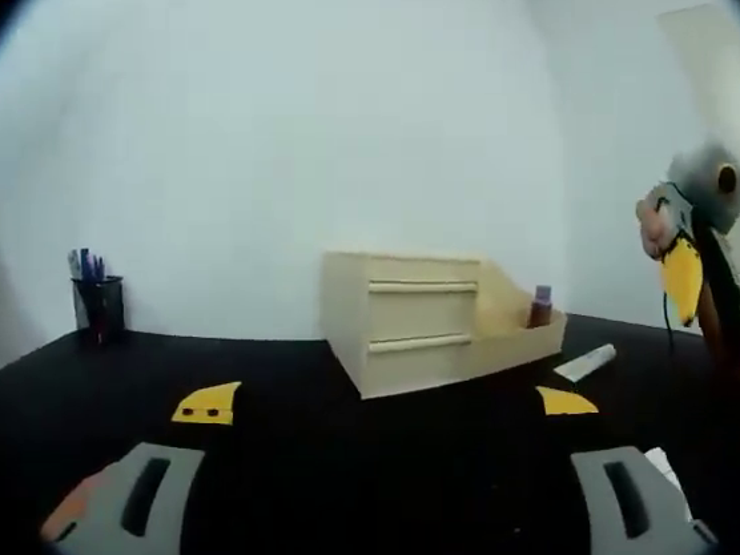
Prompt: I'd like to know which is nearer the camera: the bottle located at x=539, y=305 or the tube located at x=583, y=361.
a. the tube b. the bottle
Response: a

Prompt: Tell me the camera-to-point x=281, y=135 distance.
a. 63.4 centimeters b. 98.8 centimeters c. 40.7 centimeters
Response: c

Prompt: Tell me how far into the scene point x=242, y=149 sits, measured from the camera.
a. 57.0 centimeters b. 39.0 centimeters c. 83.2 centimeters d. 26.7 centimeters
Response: b

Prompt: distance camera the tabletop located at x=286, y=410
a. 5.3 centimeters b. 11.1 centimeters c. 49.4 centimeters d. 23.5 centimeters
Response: d

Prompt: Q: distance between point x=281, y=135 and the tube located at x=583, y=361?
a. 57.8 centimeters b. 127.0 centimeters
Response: a

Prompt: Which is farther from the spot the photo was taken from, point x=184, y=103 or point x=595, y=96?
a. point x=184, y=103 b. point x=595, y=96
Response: b

